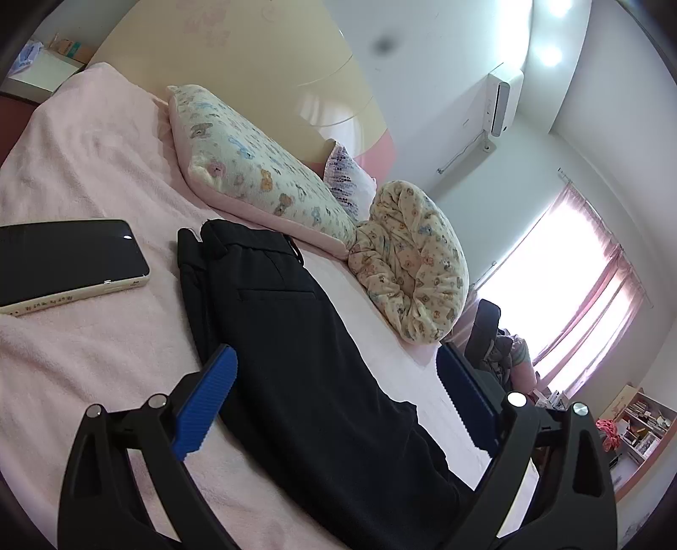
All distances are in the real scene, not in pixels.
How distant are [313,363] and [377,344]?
1.019 ft

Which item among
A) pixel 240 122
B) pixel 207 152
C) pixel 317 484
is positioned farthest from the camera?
pixel 240 122

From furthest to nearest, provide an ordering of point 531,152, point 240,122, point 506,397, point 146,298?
point 531,152
point 240,122
point 146,298
point 506,397

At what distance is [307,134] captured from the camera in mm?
889

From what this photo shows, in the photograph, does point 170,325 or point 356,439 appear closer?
point 170,325

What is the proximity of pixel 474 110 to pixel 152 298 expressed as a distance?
8.247 ft

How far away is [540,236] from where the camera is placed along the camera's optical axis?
2017 mm

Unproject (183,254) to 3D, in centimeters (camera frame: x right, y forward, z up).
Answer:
(-14.6, 21.5, 2.1)

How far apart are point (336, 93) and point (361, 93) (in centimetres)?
15.6

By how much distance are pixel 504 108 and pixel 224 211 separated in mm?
2460

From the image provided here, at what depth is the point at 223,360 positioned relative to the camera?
0.307 feet

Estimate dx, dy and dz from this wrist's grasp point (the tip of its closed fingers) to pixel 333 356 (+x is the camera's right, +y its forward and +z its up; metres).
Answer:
(-0.004, 0.155, -0.054)

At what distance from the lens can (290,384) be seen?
205 mm

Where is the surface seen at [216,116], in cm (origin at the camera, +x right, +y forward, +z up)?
(-21.2, 35.8, 28.2)

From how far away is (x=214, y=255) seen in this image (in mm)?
231

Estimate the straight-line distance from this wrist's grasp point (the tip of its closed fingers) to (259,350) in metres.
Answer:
0.093

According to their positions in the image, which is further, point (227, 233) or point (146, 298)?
point (227, 233)

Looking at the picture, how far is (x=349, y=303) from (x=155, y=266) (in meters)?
0.447

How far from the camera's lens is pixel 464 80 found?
50.92 inches

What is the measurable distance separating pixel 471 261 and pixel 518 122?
1892mm

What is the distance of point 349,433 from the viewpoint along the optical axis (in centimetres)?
21.5

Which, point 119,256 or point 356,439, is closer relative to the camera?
point 119,256

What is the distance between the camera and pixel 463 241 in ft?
7.829

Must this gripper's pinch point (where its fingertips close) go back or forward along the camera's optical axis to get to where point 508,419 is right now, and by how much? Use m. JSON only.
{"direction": "back", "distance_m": 0.073}

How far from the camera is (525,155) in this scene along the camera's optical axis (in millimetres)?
2112

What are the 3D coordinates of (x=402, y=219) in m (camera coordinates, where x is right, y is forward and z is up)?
(0.210, 0.820, 0.187)

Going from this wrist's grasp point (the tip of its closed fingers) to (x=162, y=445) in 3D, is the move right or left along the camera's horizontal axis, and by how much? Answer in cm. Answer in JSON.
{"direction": "left", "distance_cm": 4.5}
